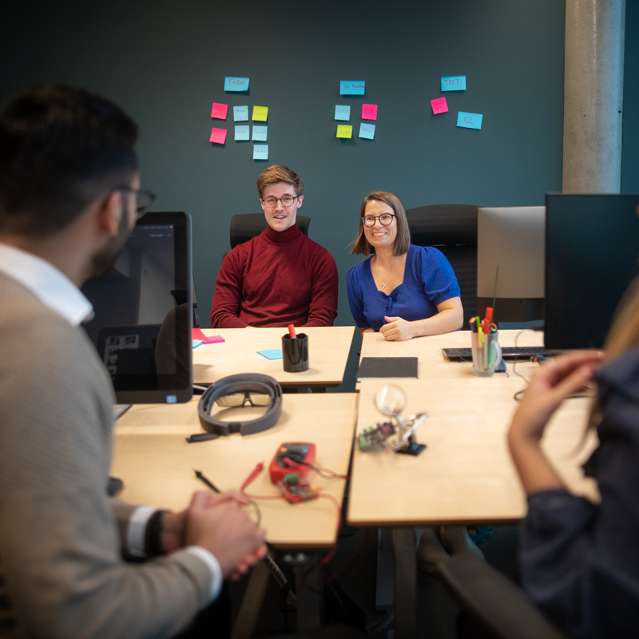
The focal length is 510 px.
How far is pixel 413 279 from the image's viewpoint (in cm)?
233

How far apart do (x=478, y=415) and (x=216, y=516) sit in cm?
64

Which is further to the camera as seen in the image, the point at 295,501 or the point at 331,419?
the point at 331,419

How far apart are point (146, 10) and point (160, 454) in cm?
344

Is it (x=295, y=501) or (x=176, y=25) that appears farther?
(x=176, y=25)

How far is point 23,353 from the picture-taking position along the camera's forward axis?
0.55m

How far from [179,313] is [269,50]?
2785 millimetres

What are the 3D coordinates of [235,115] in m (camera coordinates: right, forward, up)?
(-0.56, 3.45, 1.37)

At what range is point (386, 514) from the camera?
803 mm

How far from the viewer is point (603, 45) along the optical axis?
9.73ft

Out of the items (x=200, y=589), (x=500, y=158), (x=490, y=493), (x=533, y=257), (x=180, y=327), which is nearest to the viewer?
(x=200, y=589)

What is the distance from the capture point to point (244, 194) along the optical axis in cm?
353

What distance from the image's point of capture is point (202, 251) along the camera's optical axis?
3611 mm

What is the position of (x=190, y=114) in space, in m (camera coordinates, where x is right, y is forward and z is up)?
(-0.88, 3.50, 1.40)

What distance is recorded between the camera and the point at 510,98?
3246mm

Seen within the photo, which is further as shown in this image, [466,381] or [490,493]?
[466,381]

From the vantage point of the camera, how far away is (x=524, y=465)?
646 mm

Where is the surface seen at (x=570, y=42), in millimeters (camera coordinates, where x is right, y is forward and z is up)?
(1504, 3076, 1657)

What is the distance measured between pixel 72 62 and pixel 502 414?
3.78m

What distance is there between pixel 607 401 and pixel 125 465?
0.87 metres

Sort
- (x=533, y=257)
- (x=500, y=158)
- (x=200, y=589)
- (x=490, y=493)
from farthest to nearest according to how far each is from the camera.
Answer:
(x=500, y=158) > (x=533, y=257) > (x=490, y=493) > (x=200, y=589)

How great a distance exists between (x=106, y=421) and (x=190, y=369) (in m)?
0.56

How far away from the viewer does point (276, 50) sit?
3.36 m
